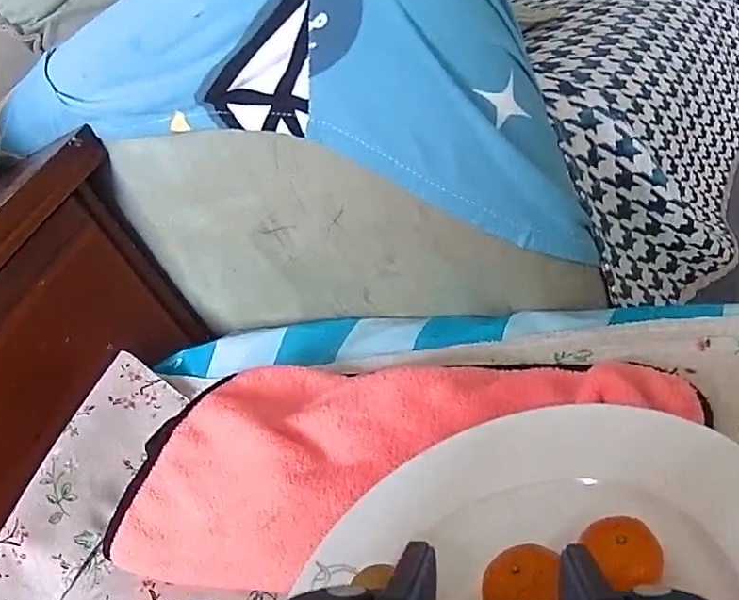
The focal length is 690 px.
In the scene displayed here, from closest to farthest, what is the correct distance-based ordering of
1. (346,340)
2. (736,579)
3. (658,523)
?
(736,579)
(658,523)
(346,340)

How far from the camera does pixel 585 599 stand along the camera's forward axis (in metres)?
0.10

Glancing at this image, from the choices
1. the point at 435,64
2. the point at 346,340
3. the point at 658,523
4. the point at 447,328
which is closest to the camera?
the point at 658,523

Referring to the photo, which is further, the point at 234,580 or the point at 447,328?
the point at 447,328

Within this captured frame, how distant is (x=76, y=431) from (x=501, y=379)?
0.972ft

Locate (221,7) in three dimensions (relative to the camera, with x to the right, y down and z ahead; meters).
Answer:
(-0.077, -0.146, 0.324)

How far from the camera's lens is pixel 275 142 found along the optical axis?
374mm

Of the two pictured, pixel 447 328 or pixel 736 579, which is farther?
pixel 447 328

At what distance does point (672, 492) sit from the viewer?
0.725 ft

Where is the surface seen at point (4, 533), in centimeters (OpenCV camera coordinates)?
(-24.1, 13.8, 39.1)

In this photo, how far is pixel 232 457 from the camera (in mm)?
337

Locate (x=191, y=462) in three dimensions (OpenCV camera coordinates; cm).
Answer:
(-9.3, 8.0, 34.6)

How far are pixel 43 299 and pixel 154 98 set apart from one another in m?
0.16

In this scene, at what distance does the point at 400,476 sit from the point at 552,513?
0.07 meters

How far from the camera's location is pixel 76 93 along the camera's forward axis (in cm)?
43.7

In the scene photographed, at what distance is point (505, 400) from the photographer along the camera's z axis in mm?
292

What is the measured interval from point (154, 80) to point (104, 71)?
0.05m

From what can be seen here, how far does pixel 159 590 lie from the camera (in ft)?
1.10

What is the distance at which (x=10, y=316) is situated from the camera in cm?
42.9

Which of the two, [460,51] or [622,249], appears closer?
[460,51]

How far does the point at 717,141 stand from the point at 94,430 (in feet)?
1.89

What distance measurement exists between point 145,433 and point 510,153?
299 mm

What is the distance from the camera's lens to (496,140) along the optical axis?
1.027 ft
